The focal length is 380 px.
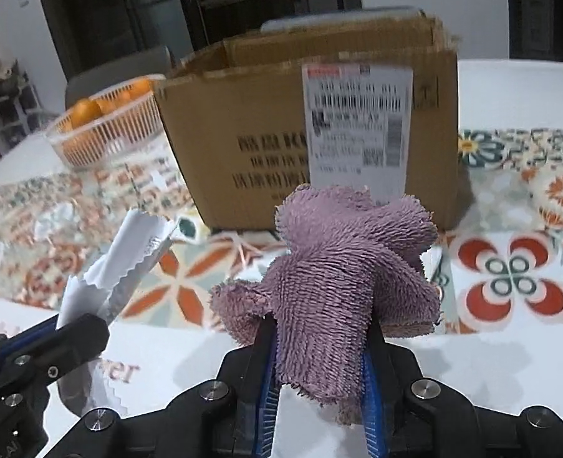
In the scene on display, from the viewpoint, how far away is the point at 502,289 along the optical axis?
242 mm

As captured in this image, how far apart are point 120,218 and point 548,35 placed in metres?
3.709

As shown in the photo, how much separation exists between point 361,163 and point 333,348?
20.3cm

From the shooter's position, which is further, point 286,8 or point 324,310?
point 286,8

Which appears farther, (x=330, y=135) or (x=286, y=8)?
(x=286, y=8)

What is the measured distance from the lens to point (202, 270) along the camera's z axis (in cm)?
33.5

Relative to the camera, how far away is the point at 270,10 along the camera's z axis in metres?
3.053

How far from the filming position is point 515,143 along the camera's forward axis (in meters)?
0.378

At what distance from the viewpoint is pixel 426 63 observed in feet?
0.702

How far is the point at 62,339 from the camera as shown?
0.129 m

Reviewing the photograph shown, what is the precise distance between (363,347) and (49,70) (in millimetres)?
2301

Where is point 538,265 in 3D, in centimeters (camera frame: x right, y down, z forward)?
(19.5, 3.0, 24.6)

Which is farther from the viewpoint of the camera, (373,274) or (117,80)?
(117,80)

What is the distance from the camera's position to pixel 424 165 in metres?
0.263

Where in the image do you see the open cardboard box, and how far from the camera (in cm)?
[311, 134], 27.3 cm

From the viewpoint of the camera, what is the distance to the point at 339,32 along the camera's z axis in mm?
344

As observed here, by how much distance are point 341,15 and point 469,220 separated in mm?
584

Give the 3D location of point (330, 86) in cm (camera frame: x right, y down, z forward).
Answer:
(3.2, -9.5, 24.4)
